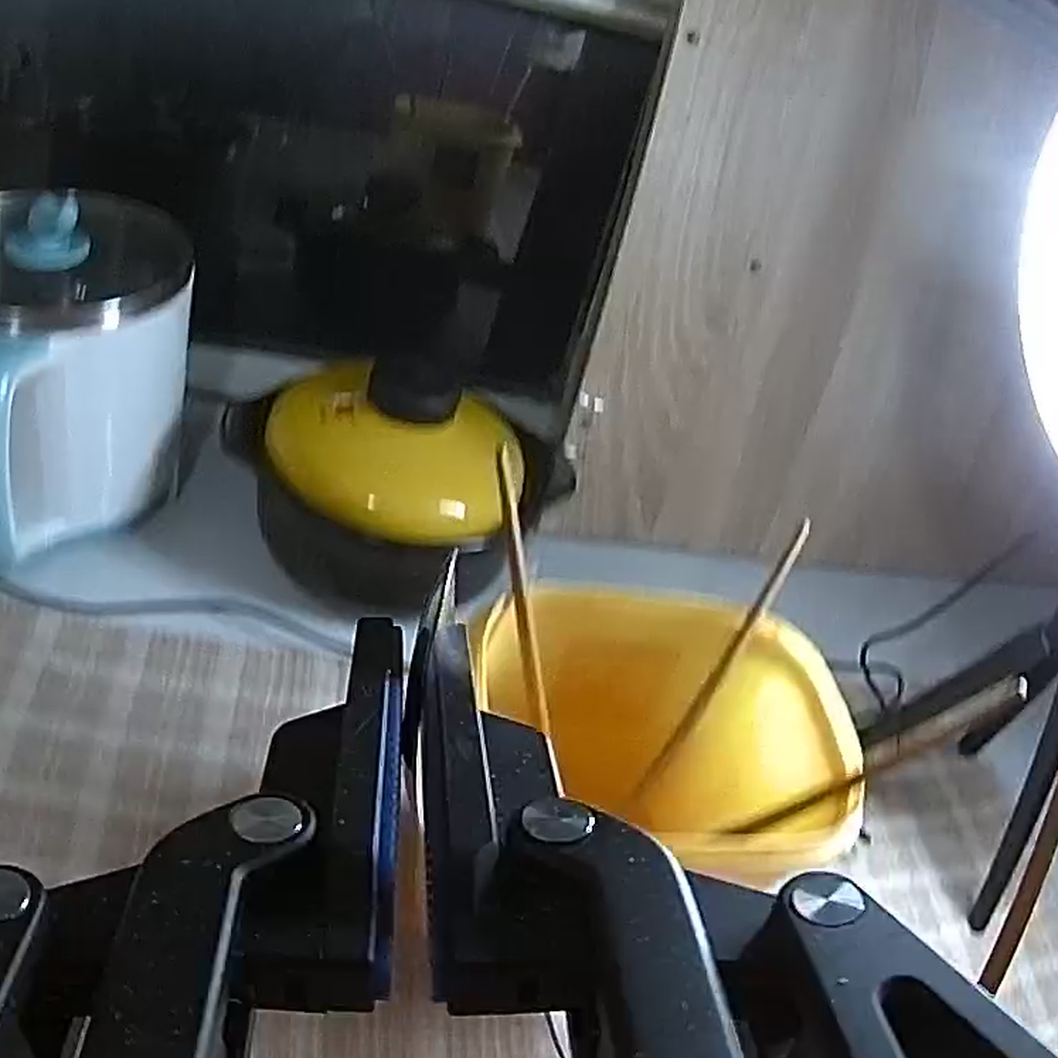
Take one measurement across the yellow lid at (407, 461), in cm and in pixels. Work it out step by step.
Actual span ≈ 12.7 cm
Opposite edges: (268, 419), (497, 488)
Span in the image = √((497 − 268)² + (488 − 419)²) = 239 px
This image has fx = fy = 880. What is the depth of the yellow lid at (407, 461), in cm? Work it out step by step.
Depth = focal length × actual span / span in the image = 880 × 12.7 / 239 = 46.8 cm
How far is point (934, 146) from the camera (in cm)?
46.4
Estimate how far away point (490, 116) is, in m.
0.551
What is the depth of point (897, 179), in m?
0.474
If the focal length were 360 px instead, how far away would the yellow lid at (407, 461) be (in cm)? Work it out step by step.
Depth = focal length × actual span / span in the image = 360 × 12.7 / 239 = 19.1 cm
